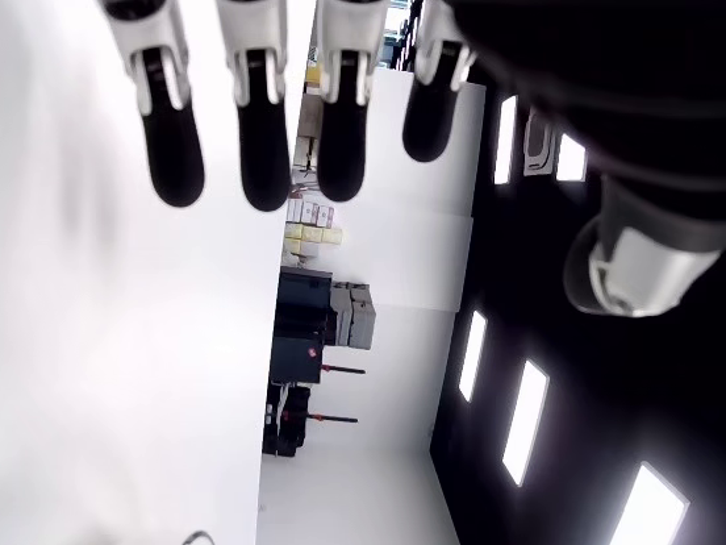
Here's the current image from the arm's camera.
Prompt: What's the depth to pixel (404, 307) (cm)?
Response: I'd say 472 centimeters.

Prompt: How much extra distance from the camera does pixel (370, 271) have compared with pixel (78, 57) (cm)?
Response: Depth difference is 450 centimeters.

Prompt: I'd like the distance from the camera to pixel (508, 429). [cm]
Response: Its depth is about 388 centimeters.

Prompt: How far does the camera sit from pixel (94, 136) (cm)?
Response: Roughly 11 centimeters.

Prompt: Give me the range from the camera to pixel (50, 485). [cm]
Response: About 10 centimeters from the camera.

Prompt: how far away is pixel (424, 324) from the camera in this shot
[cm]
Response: It's roughly 479 centimeters from the lens.

